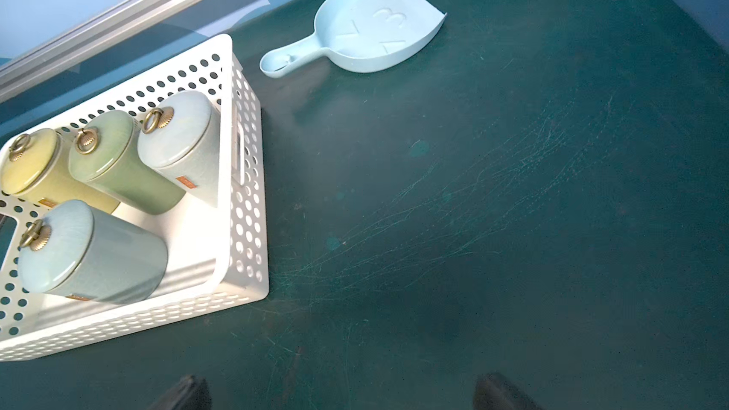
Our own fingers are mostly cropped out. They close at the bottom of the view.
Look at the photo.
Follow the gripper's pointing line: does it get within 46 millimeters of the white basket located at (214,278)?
No
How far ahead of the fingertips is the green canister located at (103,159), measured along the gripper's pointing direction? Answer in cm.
21.9 centimeters
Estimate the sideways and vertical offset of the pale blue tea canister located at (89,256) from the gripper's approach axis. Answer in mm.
Left: 223 millimeters and down: 41 millimeters
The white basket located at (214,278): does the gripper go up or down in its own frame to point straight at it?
Down
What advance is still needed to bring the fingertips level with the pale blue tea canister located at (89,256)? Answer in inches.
6.1 inches
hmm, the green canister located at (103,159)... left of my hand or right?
Left
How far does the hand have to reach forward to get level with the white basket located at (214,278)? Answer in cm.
10.5 centimeters
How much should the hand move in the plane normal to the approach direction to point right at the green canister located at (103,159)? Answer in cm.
Left: 23.5 centimeters and up: 2.4 centimeters
